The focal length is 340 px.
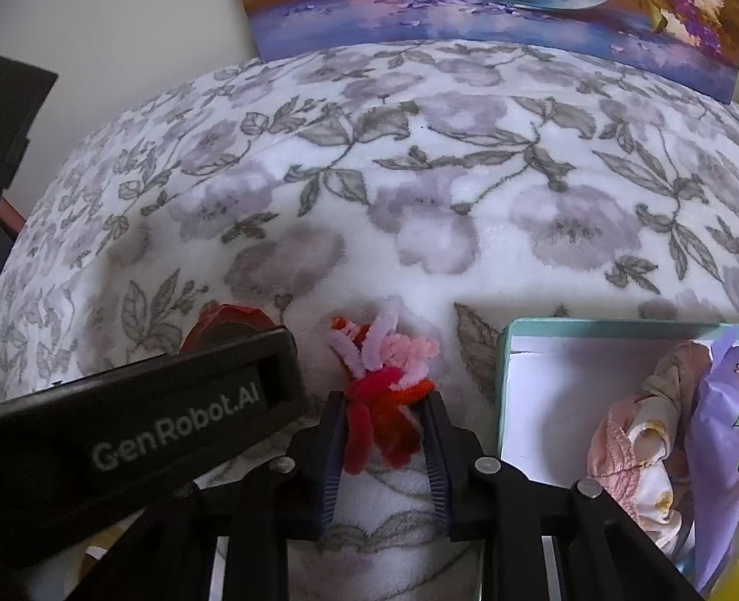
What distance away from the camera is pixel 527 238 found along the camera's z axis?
0.502 ft

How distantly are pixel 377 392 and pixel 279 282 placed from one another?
8.6 centimetres

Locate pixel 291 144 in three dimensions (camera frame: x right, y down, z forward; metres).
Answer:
(-0.052, -0.102, 0.203)

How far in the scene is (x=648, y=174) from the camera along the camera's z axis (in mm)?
156

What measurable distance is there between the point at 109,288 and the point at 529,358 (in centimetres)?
27.8

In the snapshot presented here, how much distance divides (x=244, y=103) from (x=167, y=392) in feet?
1.08

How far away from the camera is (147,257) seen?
205 mm

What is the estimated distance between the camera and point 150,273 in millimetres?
199

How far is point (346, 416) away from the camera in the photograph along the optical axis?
0.11 metres

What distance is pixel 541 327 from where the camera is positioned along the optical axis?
107 millimetres

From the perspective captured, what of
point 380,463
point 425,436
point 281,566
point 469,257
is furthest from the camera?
point 469,257

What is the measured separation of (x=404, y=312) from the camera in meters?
0.15

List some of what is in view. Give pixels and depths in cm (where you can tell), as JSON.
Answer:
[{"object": "purple packet", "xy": [724, 420]}, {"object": "roll", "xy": [227, 320], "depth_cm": 14.8}, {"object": "teal-rimmed white box", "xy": [508, 392]}, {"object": "pink cloth", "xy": [641, 448], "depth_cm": 7.6}]

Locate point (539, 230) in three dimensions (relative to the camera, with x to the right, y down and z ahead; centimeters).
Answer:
(8.5, -3.6, 15.4)

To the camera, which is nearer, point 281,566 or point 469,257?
point 281,566

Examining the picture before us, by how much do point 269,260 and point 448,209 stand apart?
99 millimetres

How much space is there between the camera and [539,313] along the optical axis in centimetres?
13.6

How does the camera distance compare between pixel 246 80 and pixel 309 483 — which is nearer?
pixel 309 483
